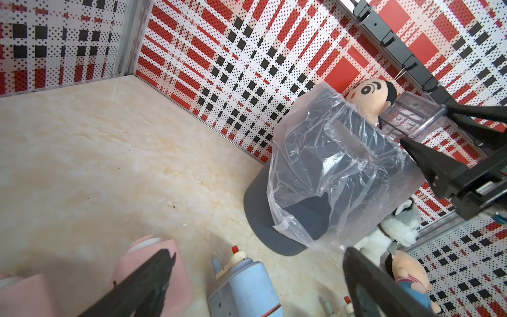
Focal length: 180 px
Query: Exercise: find the lateral displacement from the fingertips to the bin at [263, 211]. Answer in millimeters. Roughly is fine. Reply in plain English.
Result: 14 mm right, approximately.
Query: Need the vertical delta between the gripper's pointing axis and the pink sharpener at [182, 280] in gripper coordinates. Answer in millimeters. Roughly is fine. Reply in plain English.
Result: Moving 96 mm down aligns it.
Query: Teleop check: in the wrist view, should I jog up or down to line up with the pale blue sharpener at [247, 285], and how far? Answer in millimeters. Roughly is fine. Reply in plain English.
Result: Nudge it 135 mm down.
Query: L/R offset to the pink sharpener at [182, 280] from the tips? Answer in millimeters. Roughly is fine. Reply in plain English.
Result: 74 mm left, more or less.
Query: In the left-right direction, how far is the pale blue sharpener at [247, 285] from the fingers? Answer in millimeters. Roughly is fine. Reply in plain English.
Result: Best guess: 11 mm left.
Query: How far in front of the end effector tip, along its axis, is the pale blue sharpener at [247, 285]? Answer in millimeters. Roughly is fine. Reply in plain English.
Result: Something like 62 mm.
